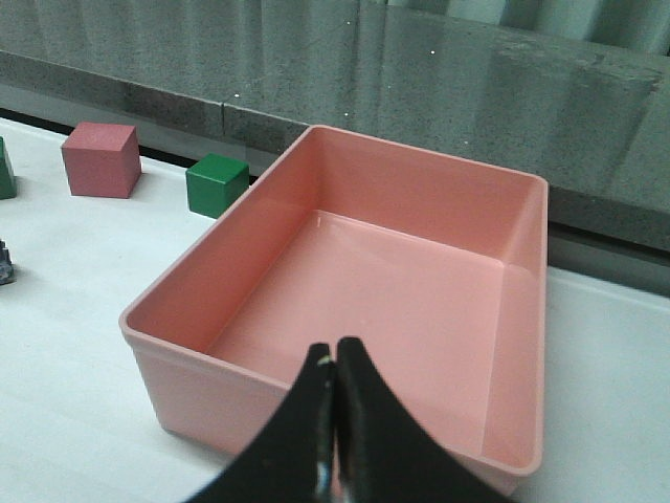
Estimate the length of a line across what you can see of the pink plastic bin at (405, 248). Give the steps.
Physical span ~ 24.6 cm
Edges: (164, 272), (543, 329)
Span in the image = sqrt((543 - 164)**2 + (329 - 272)**2) = 383 px
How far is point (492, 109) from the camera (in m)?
0.65
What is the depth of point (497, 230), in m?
0.53
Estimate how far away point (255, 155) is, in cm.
59.4
